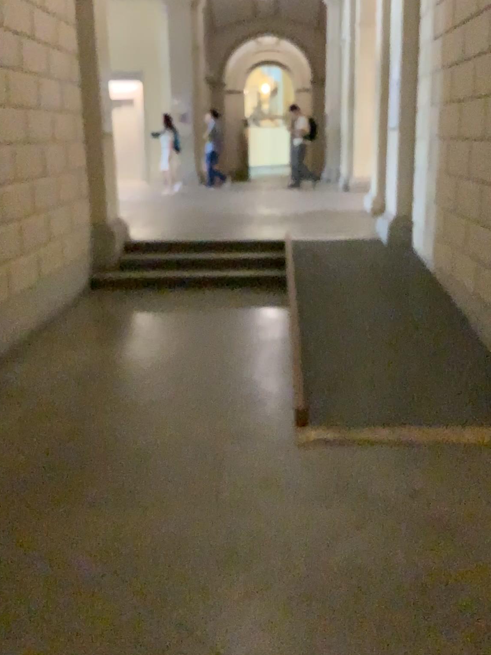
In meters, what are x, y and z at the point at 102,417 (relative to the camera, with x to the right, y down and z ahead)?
(-0.79, 0.50, 3.90)

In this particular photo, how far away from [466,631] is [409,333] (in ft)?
9.36

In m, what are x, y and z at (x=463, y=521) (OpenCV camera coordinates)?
(0.87, 0.77, 2.82)

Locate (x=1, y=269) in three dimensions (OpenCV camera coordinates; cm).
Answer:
(-171, -41, 491)

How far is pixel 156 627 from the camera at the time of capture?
225cm

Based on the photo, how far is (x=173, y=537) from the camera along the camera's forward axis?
9.00 feet

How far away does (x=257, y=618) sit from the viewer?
7.49 ft

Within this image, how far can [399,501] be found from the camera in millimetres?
2973

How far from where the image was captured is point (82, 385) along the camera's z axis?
4383 mm

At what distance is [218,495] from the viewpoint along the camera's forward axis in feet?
10.0

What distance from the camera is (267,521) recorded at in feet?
9.33

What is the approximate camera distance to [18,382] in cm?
442

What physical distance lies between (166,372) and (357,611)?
253 cm

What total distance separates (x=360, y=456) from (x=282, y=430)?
0.48 meters

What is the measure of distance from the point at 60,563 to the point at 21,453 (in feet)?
3.32

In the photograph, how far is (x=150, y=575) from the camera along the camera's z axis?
8.22 feet
